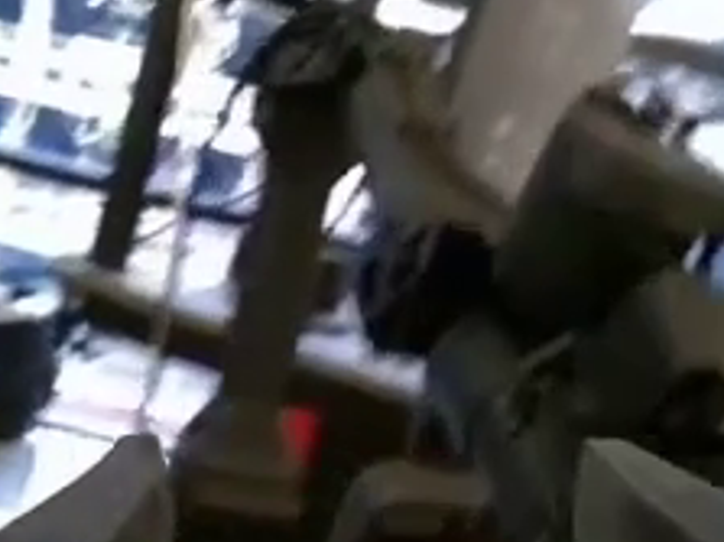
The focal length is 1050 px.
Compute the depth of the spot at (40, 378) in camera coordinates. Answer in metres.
3.001 metres
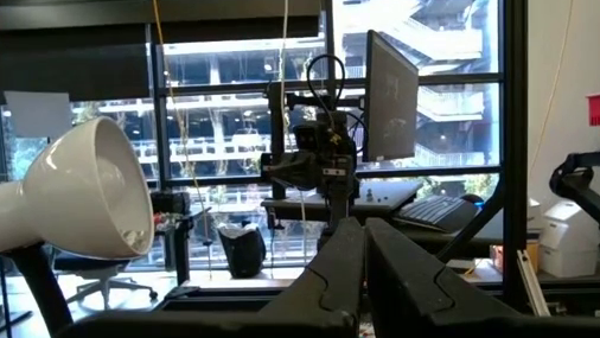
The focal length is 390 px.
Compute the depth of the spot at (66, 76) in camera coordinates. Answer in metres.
3.354 metres
